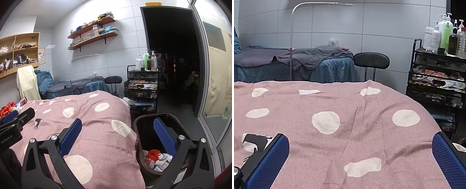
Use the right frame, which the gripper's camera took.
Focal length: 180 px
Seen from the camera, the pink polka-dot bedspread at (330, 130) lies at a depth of 41.2 cm.
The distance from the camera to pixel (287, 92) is 57.6 cm.
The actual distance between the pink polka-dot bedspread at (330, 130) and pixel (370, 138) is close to 9.4 cm.
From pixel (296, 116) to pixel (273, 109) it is 9.5 cm.
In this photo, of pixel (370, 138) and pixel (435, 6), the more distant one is pixel (435, 6).
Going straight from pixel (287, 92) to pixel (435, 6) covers 132.3 cm.
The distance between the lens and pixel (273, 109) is 47.6 cm.
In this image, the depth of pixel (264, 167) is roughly 8.1 cm.
